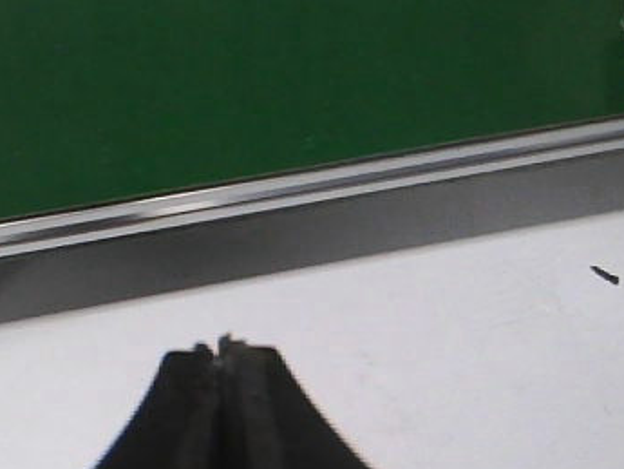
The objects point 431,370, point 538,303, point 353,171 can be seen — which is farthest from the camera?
point 538,303

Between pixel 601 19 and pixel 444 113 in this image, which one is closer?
pixel 444 113

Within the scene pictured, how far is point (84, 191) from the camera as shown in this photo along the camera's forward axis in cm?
32.7

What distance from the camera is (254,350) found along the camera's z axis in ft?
0.383

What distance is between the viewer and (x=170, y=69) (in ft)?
1.204

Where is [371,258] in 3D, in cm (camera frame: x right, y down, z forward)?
(2.7, 1.0, 40.5)

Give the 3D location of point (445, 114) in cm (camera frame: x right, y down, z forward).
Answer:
(5.3, -4.8, 36.4)

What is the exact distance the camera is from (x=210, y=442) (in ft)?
0.318

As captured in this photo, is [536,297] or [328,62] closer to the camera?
[328,62]

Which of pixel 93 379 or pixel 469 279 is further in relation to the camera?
pixel 469 279

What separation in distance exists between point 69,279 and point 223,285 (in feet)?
0.224

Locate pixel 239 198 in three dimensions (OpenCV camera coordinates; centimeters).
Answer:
(-2.8, -1.4, 34.2)

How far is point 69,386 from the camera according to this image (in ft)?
1.166

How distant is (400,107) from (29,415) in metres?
0.193

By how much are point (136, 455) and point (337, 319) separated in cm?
29.7

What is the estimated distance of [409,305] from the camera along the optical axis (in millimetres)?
393

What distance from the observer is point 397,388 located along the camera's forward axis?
14.54 inches

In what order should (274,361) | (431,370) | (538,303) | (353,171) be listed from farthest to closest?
(538,303) > (431,370) > (353,171) > (274,361)

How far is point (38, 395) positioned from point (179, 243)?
0.304 ft

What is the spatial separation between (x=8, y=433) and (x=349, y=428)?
0.442 feet

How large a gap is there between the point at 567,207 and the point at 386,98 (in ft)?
0.387

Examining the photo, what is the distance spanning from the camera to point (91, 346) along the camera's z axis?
36.6cm

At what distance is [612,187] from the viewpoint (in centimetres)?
44.2
